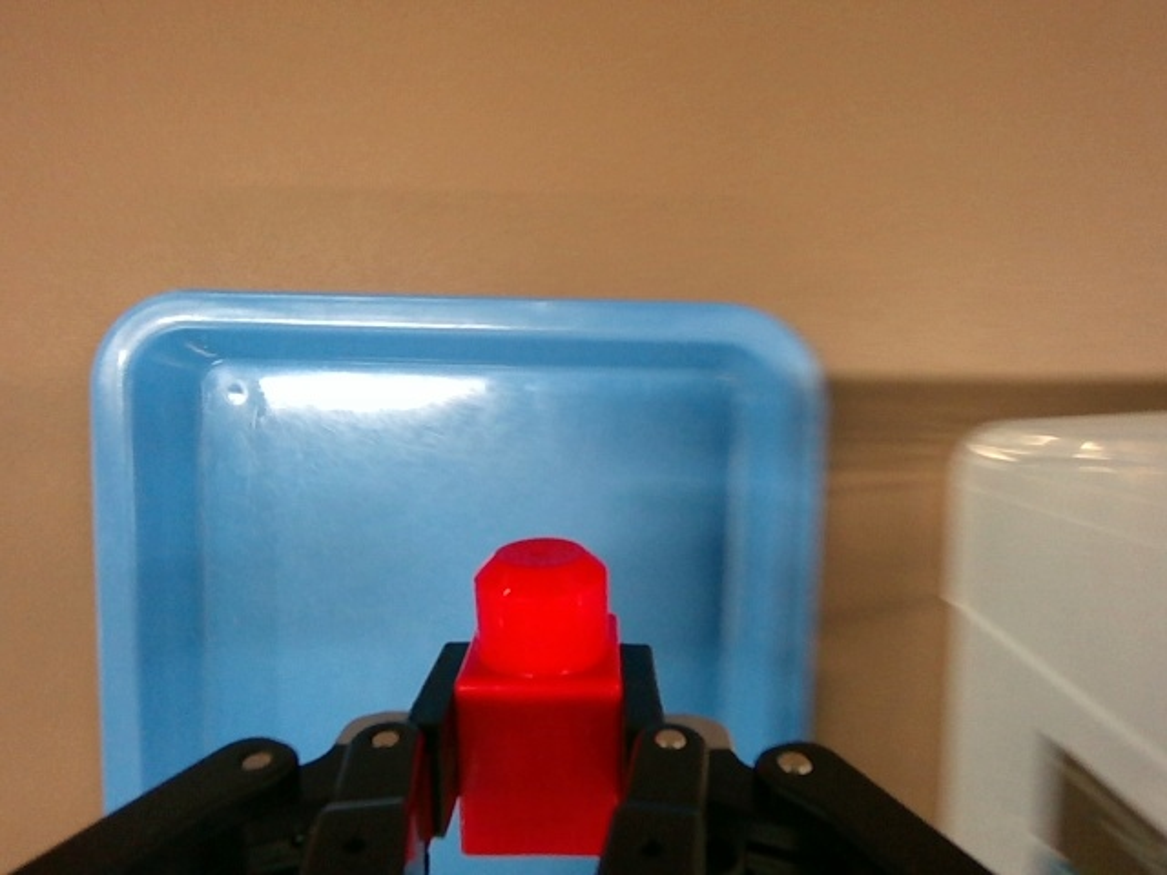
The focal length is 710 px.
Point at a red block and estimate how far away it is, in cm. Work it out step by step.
Position in the image: (537, 691)
Edges: (456, 696), (620, 696)
Size in the image = 620 - 456 = 164 px
True size ≈ 3.1 cm
Distance from the camera = focal length * true size / size in the image = 710 * 3.1 / 164 = 13.4 cm
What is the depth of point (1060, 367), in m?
0.29
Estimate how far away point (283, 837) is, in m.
0.10
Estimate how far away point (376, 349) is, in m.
0.27
